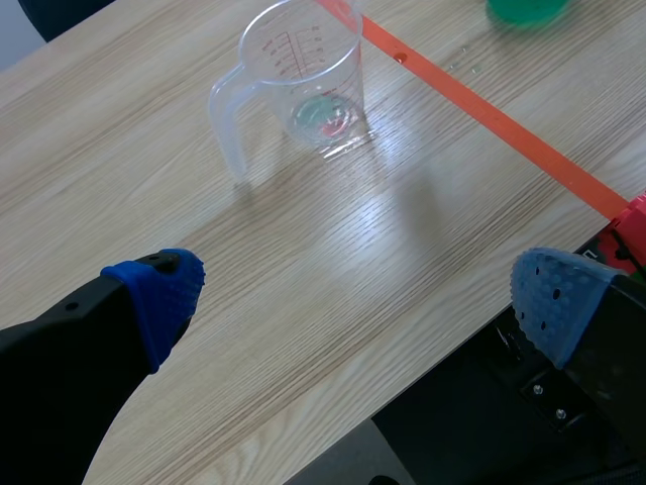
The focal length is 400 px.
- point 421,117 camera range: 33.7 centimetres
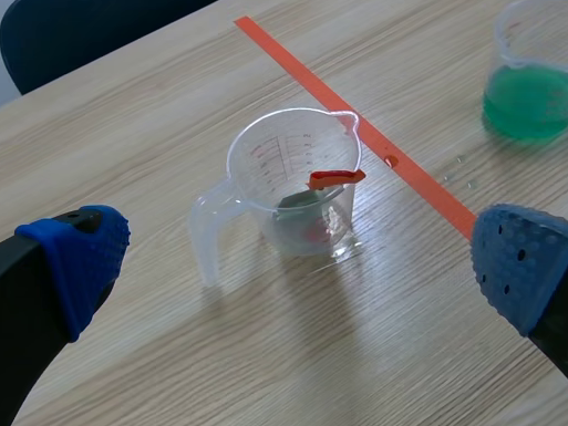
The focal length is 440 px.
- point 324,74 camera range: 46.8 centimetres
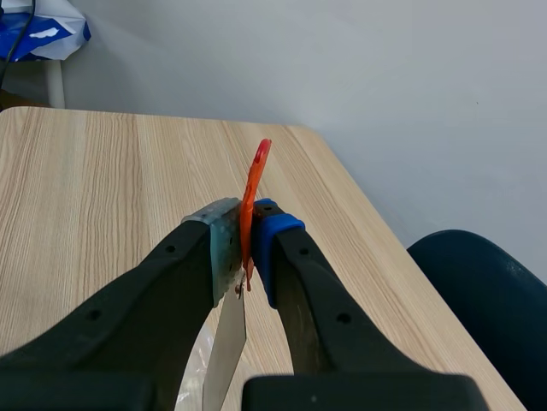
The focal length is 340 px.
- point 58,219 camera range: 40.6 centimetres
